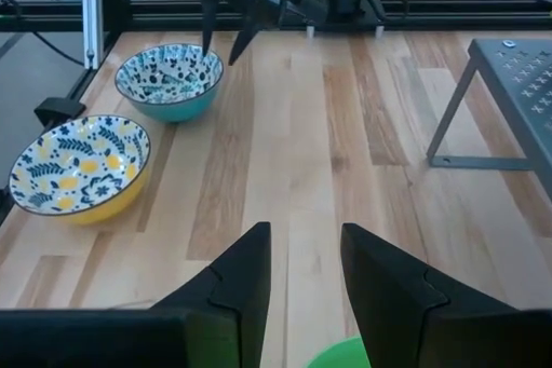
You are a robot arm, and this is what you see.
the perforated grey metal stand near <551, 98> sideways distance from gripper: Right by 17.0 cm
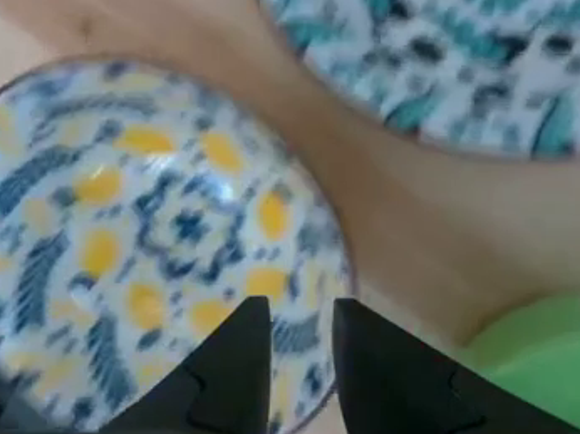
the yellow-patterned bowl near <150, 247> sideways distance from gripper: Left by 4.6 cm
